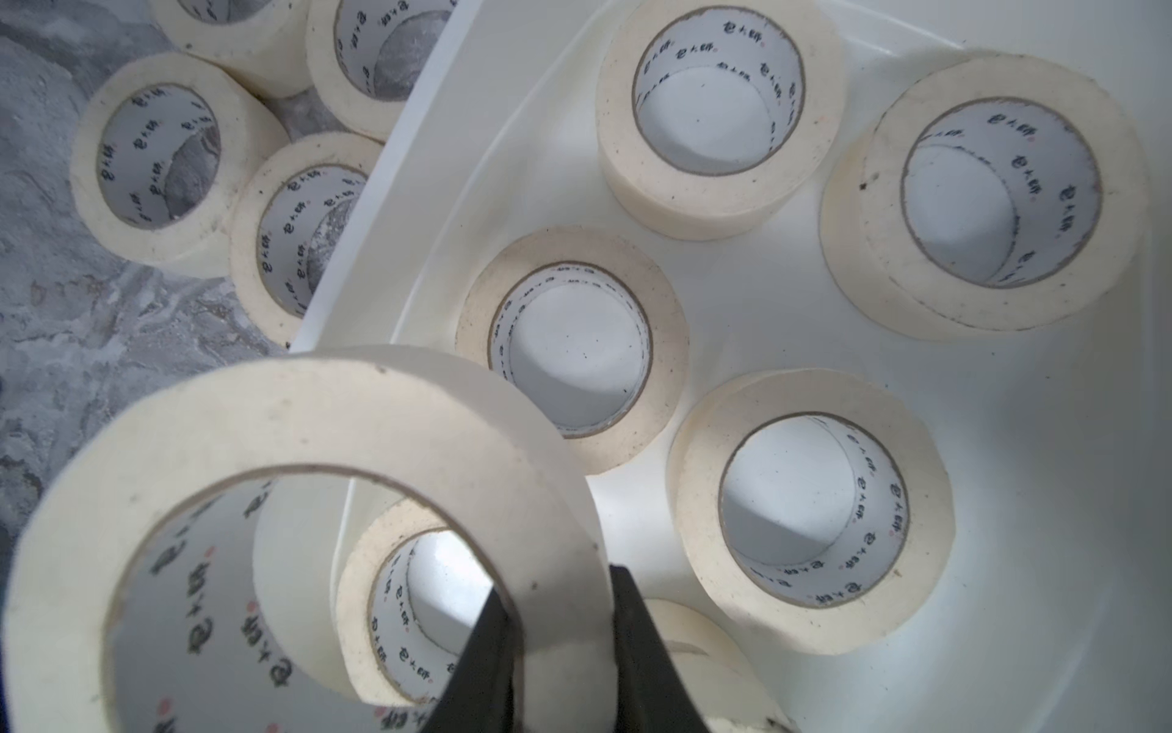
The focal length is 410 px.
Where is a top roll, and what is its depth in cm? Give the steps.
Location: (698, 192)
Edge pixels: (596, 120), (840, 120)
Size in the image = 840 - 596 = 244 px
Physical size: about 11.8 cm
Depth = focal length * physical size / size in the image = 410 * 11.8 / 244 = 19.8 cm
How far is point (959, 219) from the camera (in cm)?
22.1
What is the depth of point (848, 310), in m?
0.225
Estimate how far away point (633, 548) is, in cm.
22.7
